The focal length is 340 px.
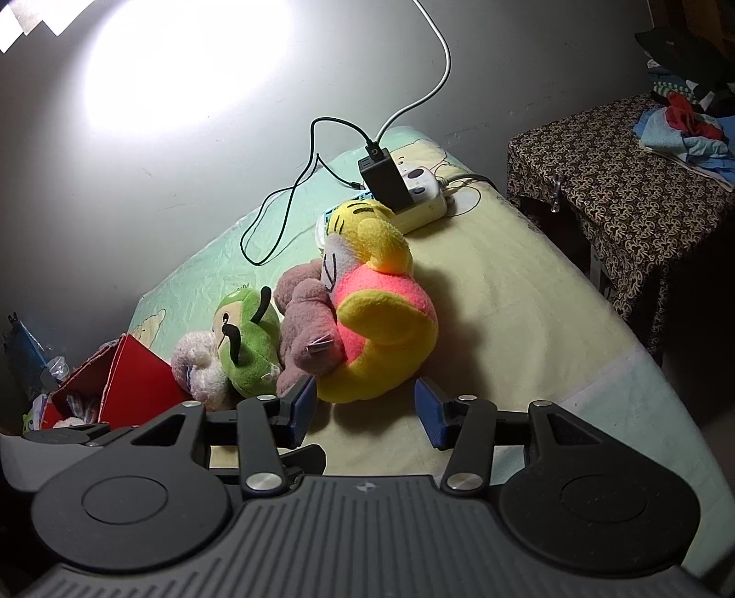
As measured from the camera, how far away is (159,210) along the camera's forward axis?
62.7 centimetres

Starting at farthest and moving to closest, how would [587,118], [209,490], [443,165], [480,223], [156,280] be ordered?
[156,280], [587,118], [443,165], [480,223], [209,490]

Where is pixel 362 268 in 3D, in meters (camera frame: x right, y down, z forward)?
(-0.004, -0.023, 0.269)

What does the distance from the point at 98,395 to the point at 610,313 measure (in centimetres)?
61.3

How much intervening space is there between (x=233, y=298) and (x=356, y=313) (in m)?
0.20

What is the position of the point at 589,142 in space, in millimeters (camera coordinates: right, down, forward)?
(454, -318, 541)

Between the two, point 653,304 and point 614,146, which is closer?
point 653,304

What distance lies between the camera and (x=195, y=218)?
0.66 metres

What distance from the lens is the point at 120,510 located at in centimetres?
3.8

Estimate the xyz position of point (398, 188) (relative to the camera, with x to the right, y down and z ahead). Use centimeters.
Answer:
(3.3, -11.8, 35.6)

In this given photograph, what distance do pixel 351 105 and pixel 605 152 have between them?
1.676 feet

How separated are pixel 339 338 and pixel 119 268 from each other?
72.3cm

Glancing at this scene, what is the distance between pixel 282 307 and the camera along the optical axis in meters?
0.35

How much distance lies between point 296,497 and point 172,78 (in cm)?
70.6

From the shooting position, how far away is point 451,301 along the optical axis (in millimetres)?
308

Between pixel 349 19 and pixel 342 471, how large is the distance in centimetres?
69.5

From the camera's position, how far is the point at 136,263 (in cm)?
68.4

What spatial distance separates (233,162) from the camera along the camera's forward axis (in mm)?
613

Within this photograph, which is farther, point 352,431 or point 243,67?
point 243,67

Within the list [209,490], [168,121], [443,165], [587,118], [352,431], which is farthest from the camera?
[587,118]

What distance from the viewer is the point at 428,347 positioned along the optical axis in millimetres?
235

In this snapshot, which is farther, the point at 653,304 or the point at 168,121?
the point at 168,121

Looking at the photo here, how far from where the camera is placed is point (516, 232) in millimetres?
324
